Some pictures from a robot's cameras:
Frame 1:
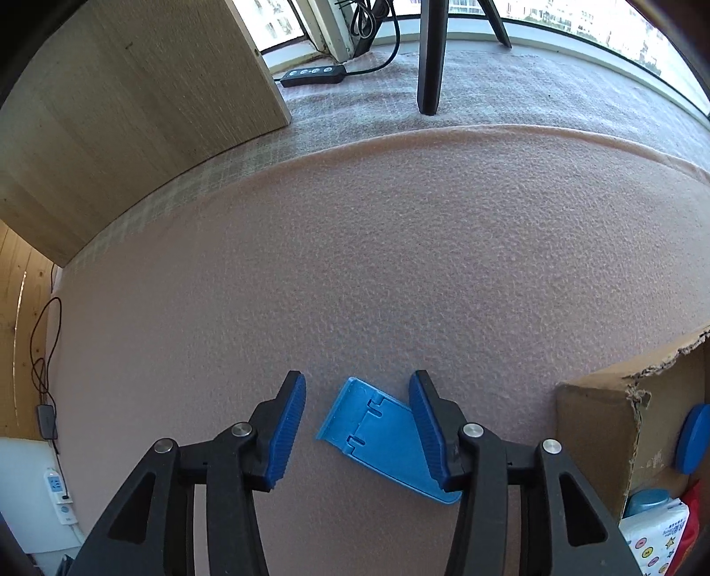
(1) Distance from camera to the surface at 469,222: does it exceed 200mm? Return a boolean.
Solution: False
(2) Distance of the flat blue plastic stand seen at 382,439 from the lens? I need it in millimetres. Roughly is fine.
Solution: About 118mm.
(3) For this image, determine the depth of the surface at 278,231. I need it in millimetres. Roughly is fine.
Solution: About 159mm.
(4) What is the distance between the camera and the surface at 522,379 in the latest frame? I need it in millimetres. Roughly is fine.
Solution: About 111mm.
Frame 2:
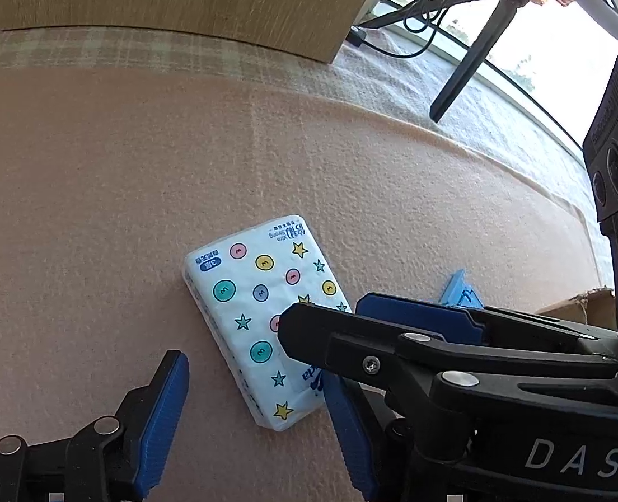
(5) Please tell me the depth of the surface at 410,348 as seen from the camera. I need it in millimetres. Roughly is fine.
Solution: About 77mm.
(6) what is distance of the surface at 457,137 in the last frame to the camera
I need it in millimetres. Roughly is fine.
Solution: About 305mm.
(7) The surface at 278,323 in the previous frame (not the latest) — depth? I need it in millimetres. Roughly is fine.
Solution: About 146mm.
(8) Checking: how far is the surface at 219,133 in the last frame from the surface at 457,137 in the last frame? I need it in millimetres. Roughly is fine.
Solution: About 240mm.
